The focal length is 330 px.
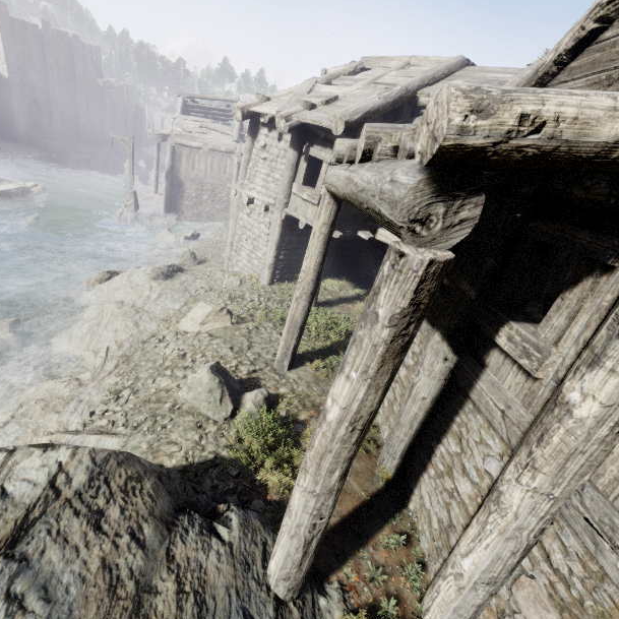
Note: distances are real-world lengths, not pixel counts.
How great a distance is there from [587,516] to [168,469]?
4.28 metres

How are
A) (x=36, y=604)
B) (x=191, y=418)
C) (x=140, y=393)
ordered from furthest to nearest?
(x=140, y=393), (x=191, y=418), (x=36, y=604)

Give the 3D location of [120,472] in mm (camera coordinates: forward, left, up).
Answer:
(3443, 1985, -1705)

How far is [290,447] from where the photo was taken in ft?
18.1

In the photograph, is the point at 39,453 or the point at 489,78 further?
the point at 489,78

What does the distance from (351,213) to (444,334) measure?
7178 millimetres

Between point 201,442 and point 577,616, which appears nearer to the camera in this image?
point 577,616

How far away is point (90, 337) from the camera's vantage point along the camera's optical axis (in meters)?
9.30

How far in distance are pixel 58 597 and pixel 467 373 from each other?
4.65m

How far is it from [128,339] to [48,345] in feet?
8.30

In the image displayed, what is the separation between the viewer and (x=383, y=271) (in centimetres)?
221

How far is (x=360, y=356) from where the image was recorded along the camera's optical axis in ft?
7.93

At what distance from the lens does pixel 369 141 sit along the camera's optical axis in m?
3.76

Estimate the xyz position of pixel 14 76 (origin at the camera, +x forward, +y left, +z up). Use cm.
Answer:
(3458, 3153, 2495)

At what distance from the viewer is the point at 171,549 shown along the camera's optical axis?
10.6ft

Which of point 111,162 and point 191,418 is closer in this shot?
point 191,418

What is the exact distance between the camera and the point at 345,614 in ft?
12.5

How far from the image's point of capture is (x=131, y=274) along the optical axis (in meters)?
12.4

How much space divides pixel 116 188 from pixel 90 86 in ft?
75.6

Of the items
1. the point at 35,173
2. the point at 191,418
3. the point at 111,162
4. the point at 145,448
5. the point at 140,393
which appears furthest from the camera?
the point at 111,162

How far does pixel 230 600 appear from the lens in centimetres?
319

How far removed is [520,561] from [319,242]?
5405 millimetres

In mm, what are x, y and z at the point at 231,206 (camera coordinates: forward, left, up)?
(24873, 5992, 7902)
